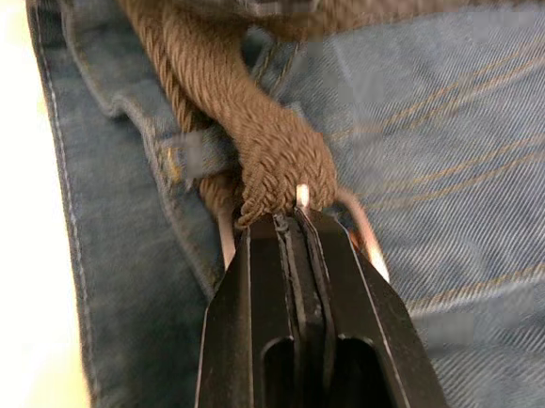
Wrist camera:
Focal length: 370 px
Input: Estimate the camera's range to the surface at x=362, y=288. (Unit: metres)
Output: 0.064 m.
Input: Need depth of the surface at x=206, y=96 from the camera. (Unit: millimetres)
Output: 110 mm.
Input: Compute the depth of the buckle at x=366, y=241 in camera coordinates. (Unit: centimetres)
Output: 10.6 cm.
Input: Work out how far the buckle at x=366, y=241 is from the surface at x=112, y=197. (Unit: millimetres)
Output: 89 mm.
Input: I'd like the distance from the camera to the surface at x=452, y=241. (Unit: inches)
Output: 4.7 in.
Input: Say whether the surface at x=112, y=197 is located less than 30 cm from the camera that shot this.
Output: Yes.
